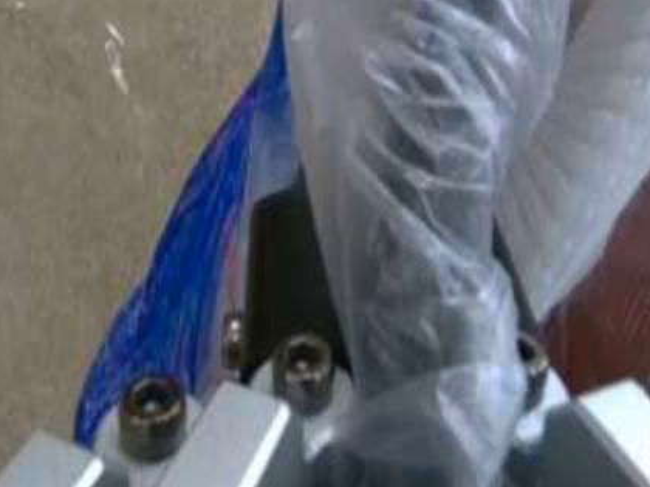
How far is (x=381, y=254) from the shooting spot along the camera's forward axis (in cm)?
10.0

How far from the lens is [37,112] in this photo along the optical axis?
0.47m

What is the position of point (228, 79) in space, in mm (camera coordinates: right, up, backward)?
(-71, 91, -551)

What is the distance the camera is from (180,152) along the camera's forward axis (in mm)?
513

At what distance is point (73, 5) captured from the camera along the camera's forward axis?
0.51 m

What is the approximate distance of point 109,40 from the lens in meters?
0.51

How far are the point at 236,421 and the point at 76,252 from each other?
396 millimetres

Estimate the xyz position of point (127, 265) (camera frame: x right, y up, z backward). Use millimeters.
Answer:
(-123, -10, -469)

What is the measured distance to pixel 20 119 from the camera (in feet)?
1.52

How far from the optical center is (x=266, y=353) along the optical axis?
0.11m

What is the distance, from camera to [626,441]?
0.273 feet

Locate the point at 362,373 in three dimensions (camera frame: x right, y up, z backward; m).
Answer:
(0.005, -0.013, -0.101)

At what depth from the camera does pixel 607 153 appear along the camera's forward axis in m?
0.13
